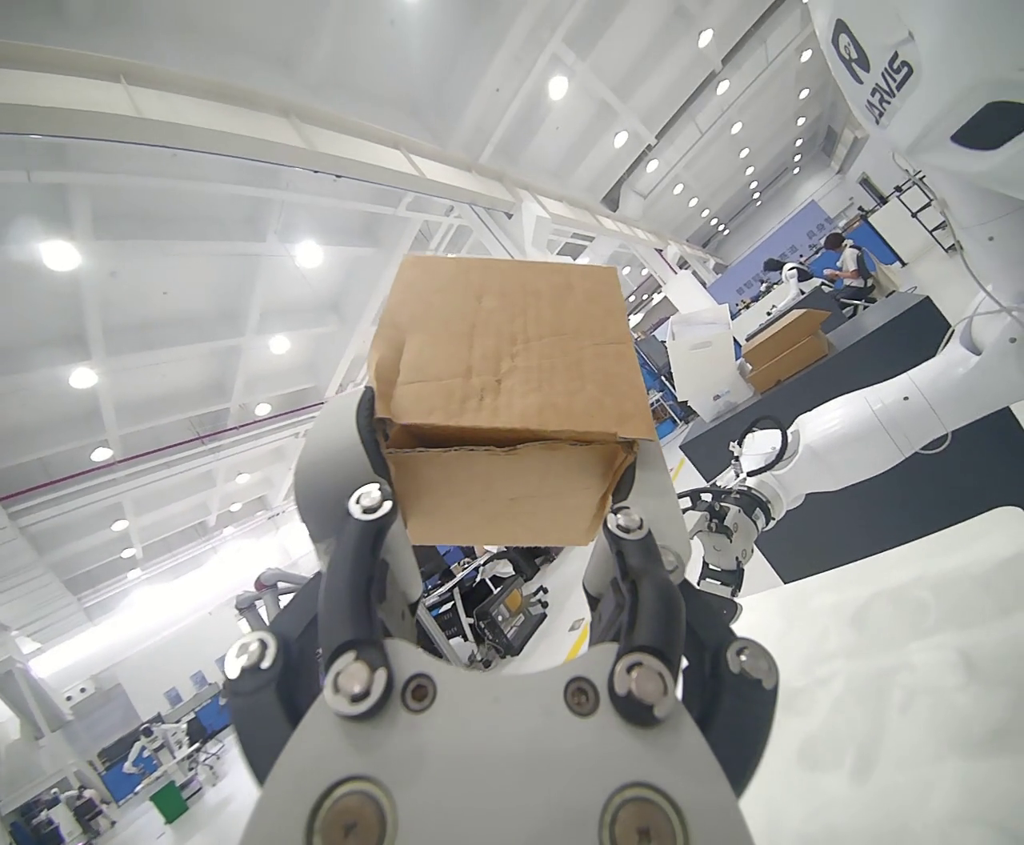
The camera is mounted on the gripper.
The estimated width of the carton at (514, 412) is 0.074 m.
